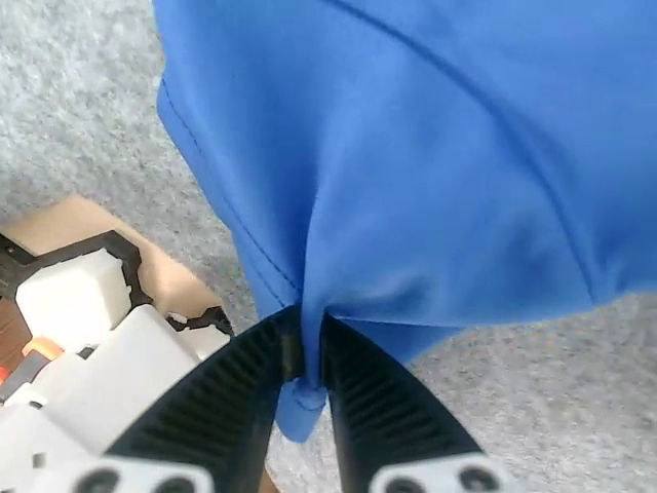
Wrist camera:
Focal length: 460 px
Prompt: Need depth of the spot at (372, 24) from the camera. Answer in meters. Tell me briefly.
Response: From where the picture was taken, the spot at (372, 24) is about 0.110 meters away.

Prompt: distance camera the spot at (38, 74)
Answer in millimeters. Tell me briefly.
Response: The distance from the camera to the spot at (38, 74) is 156 millimeters.

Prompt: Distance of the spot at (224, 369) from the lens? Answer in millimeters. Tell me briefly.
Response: From where the picture was taken, the spot at (224, 369) is about 102 millimeters away.

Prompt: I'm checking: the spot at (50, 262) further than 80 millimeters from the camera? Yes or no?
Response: yes

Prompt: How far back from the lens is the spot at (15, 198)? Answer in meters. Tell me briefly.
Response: The spot at (15, 198) has a depth from the camera of 0.195 meters.

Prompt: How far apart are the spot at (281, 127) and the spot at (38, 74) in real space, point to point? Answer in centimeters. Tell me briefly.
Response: The real-world distance between the spot at (281, 127) and the spot at (38, 74) is approximately 9.5 centimeters.

